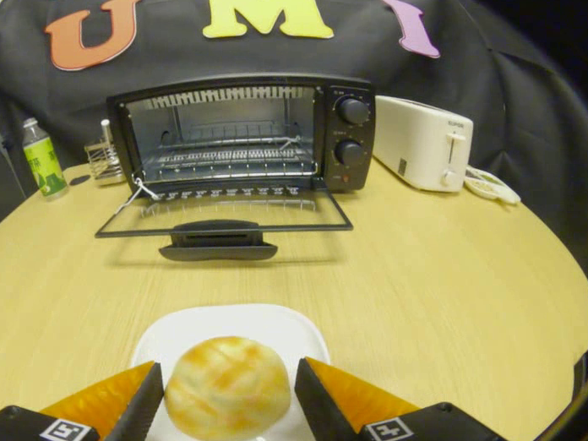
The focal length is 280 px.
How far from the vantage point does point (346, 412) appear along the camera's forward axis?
80 millimetres

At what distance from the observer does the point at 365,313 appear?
21.7cm

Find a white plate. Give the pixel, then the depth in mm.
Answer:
(231, 323), 195 mm

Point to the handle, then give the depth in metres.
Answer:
[218, 243], 0.255 metres

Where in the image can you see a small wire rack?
(100, 159)

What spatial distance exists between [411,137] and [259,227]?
1.071 feet

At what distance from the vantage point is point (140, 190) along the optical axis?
1.088 feet

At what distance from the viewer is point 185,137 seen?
50.3cm

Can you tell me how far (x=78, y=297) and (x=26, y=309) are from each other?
72mm

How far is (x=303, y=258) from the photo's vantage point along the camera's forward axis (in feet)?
0.903

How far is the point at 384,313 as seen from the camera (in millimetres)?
217

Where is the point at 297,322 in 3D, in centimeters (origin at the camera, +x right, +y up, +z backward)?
(0.6, -9.0, -20.3)

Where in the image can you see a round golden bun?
[227, 389]

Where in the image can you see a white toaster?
(422, 144)

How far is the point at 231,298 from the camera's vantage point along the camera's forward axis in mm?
221

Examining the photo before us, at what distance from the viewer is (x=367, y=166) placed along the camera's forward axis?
14.53 inches

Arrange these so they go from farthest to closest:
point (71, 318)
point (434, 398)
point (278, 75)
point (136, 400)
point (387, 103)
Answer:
point (387, 103)
point (278, 75)
point (71, 318)
point (434, 398)
point (136, 400)

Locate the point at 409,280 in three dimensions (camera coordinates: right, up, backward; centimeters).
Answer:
(11.8, -6.3, -25.6)

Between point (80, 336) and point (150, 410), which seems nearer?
point (150, 410)

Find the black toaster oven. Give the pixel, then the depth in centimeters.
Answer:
(242, 138), 51.0 centimeters

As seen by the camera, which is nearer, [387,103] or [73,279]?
[73,279]

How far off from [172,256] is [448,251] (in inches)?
12.59

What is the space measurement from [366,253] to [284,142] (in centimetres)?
30.7
